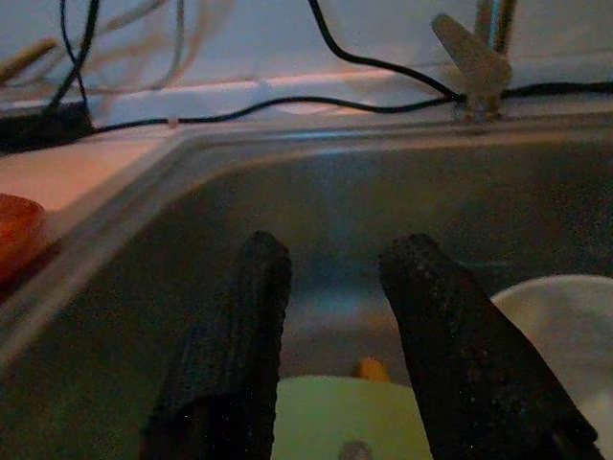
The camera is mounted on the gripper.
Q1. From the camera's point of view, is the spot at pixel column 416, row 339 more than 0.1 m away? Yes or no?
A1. no

